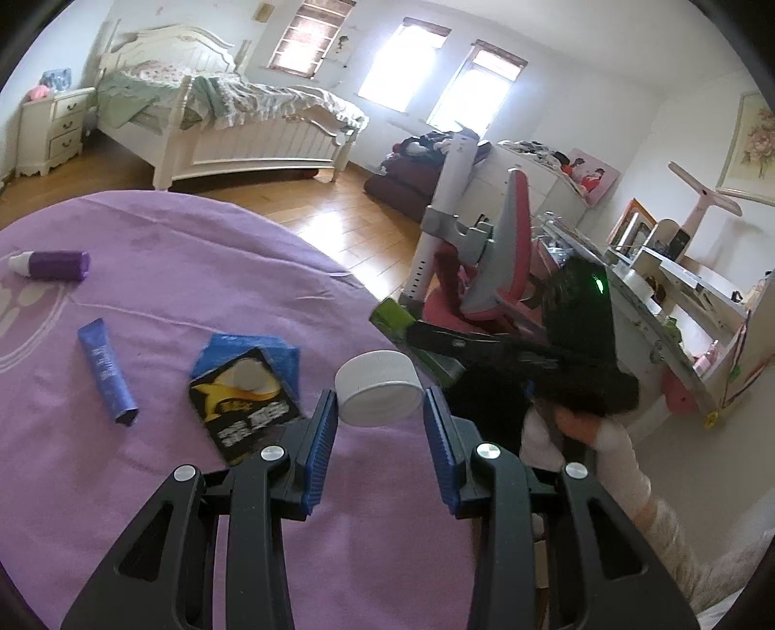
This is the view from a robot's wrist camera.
Input: Determine whether the white bed at x=233, y=126 or the purple table at x=170, y=272 is closer to the camera. Use a full sentence.
Output: Checking the white bed at x=233, y=126 against the purple table at x=170, y=272, the one with less depth is the purple table.
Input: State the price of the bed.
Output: Can't tell from the photo.
Input: Judging by the image, how wide do you think the white round cap at x=379, y=388 is? Use a full sentence.
Output: Width-wise, the white round cap at x=379, y=388 comes in at 3.3 centimetres.
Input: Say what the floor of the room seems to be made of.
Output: The floor seems to be made of wood.
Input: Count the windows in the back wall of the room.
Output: Three windows.
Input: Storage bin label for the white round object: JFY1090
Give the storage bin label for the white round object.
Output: The storage bin label for the white round object is JFY1090.
